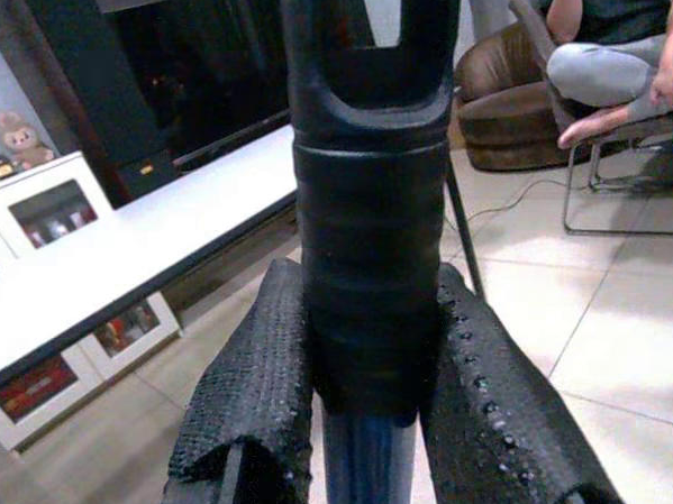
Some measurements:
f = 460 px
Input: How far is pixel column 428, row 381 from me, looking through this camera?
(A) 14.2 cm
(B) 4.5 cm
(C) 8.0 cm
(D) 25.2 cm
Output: (C)
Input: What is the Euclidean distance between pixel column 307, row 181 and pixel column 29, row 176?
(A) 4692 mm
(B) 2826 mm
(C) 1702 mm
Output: (C)
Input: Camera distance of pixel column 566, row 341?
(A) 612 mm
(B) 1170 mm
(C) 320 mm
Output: (B)
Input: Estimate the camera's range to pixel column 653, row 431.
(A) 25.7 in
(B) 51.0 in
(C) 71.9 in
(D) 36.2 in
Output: (D)
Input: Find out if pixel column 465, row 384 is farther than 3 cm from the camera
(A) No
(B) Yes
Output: (B)
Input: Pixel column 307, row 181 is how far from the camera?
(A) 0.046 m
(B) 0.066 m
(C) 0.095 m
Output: (B)
